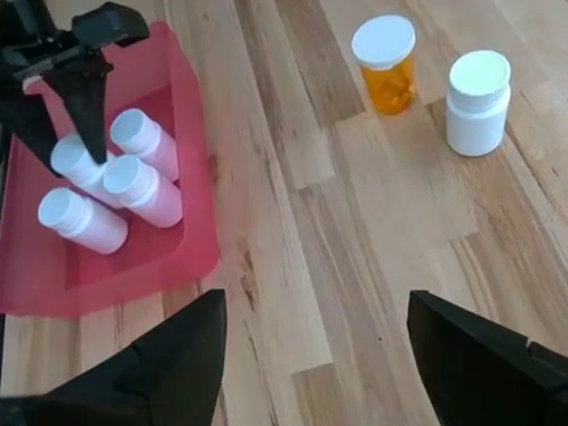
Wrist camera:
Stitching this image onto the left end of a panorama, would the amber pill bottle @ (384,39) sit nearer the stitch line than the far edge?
yes
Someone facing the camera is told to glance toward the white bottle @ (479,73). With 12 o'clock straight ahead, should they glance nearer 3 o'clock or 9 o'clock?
9 o'clock
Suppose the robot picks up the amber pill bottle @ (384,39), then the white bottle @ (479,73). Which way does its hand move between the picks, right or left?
right
